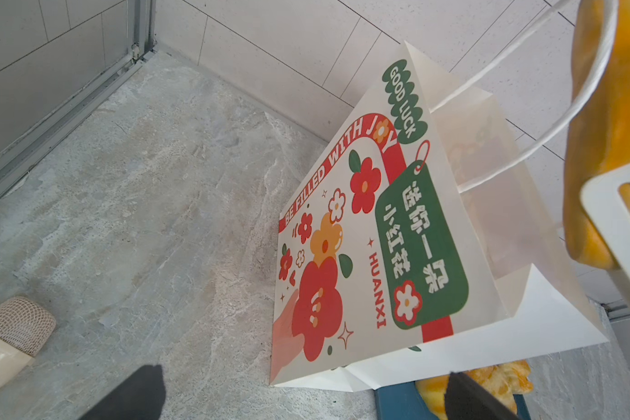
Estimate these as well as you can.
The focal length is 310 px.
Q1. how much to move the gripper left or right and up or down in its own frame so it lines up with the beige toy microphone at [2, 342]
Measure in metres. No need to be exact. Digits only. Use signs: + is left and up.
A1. (0.22, -0.09)

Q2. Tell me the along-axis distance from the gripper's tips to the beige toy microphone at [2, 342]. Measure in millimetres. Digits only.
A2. 98

